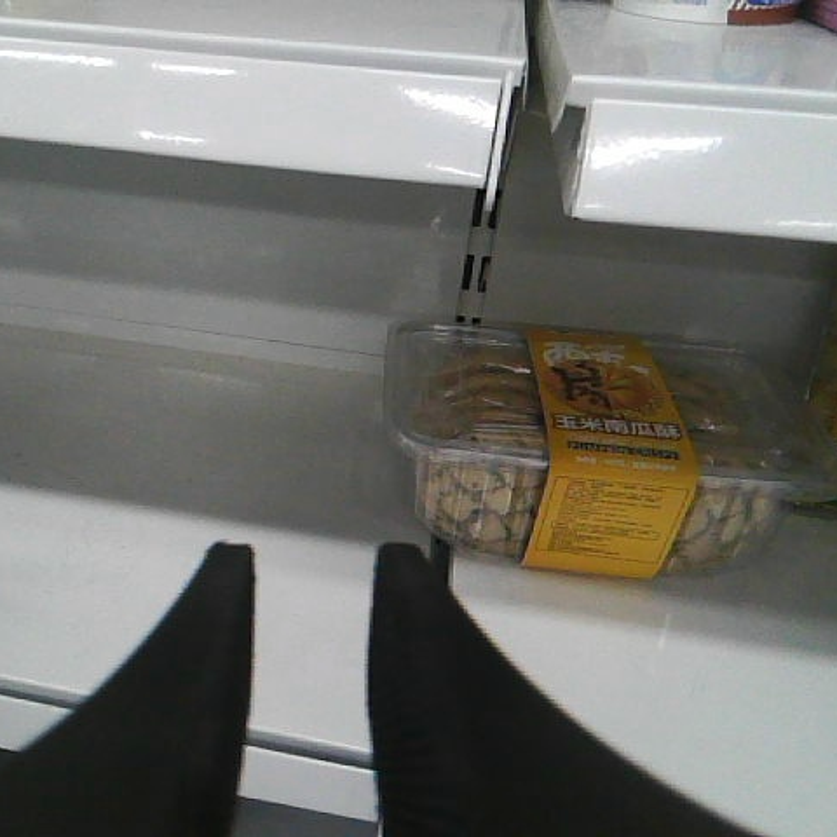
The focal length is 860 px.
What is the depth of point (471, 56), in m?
0.238
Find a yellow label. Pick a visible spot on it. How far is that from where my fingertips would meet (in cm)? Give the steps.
Where the fingertips would meet: pixel (317, 606), depth ≈ 12.0 cm
Yellow label: pixel (621, 480), depth ≈ 43.6 cm
Ahead = object depth - fingertip depth = 43.6 - 12.0 = 31.6 cm
Right of the fingertips ≈ 15.3 cm
Down from the fingertips ≈ 1.4 cm
Total distance = sqrt(ahead^2 + right^2 + down^2) = sqrt(31.6^2 + 15.3^2 + 1.4^2) = 35.1 cm
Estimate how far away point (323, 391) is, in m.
0.665
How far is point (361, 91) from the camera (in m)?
0.237
